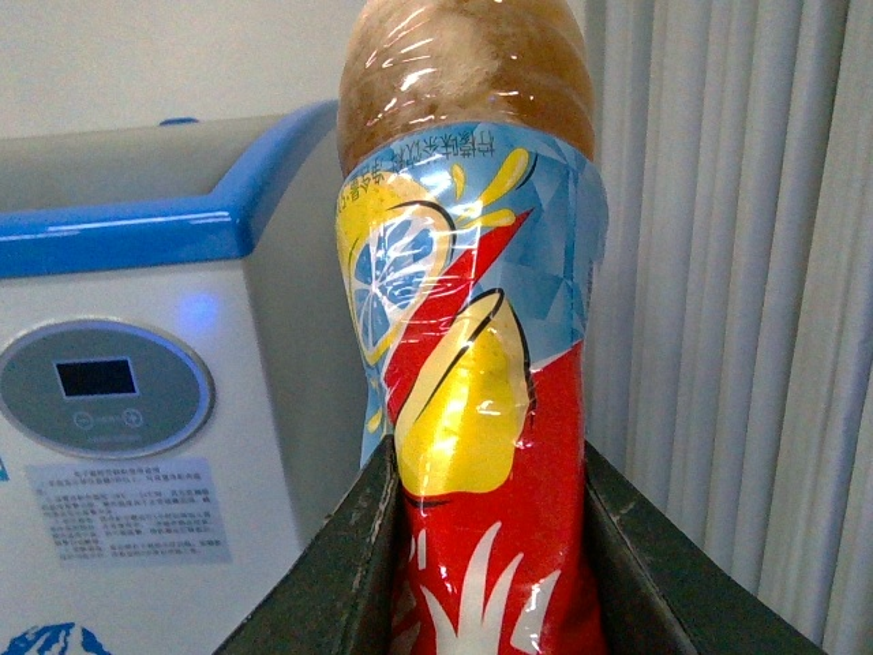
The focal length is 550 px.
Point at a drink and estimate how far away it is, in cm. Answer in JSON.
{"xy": [471, 210], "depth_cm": 8.3}
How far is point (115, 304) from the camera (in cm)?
25.4
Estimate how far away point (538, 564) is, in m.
0.07
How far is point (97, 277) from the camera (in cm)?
25.0
